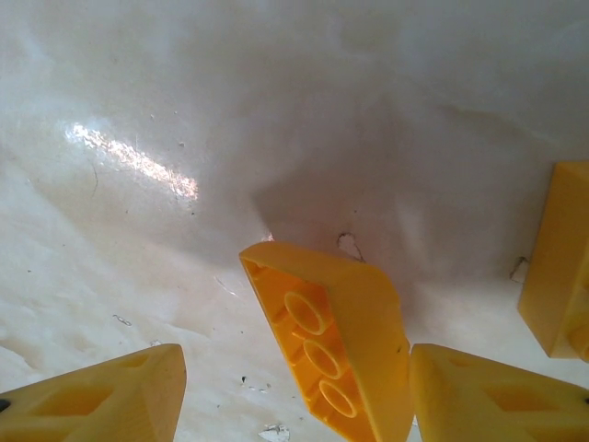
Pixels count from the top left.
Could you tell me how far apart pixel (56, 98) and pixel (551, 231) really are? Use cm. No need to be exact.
Approx. 13 cm.
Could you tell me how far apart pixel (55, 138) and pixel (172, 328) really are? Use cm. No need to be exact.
Approx. 7 cm.
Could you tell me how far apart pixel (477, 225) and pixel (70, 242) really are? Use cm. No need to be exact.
Approx. 12 cm.
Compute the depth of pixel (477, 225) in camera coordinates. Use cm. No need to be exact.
Approx. 10 cm.
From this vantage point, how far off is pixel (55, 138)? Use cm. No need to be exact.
Approx. 10 cm.
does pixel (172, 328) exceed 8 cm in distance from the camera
Yes.
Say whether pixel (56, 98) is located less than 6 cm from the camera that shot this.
No.
